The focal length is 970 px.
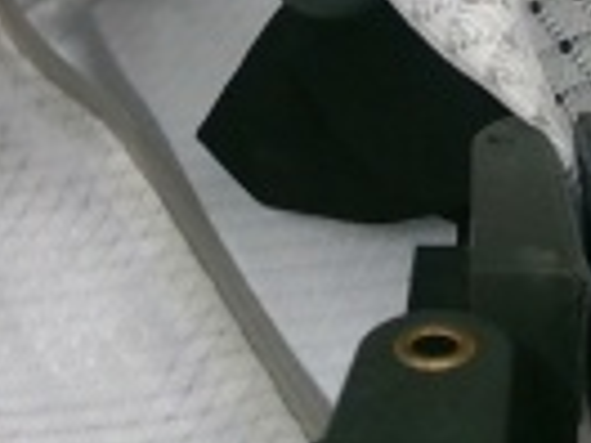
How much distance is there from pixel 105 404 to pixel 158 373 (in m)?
0.012

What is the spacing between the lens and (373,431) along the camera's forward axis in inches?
2.56

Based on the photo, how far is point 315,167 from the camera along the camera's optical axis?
209 mm

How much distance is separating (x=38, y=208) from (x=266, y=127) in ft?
0.202

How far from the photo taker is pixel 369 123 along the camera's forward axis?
195mm

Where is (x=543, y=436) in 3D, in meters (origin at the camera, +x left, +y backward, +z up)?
(-0.021, -0.080, -0.018)

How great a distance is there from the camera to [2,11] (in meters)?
0.274

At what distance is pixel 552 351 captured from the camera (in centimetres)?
7.9

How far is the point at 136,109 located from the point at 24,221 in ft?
0.121

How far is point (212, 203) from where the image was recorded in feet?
0.758

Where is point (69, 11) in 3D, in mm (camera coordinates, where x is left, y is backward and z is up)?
(59, -270, 57)

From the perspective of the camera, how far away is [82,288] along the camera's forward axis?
0.754 ft

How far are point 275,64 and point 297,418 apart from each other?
7.4 centimetres

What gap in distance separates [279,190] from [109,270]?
4.3cm

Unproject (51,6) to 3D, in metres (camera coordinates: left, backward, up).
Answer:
(0.064, -0.272, 0.058)

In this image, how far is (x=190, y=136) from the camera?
9.52 inches

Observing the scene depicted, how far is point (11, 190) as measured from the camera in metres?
0.246
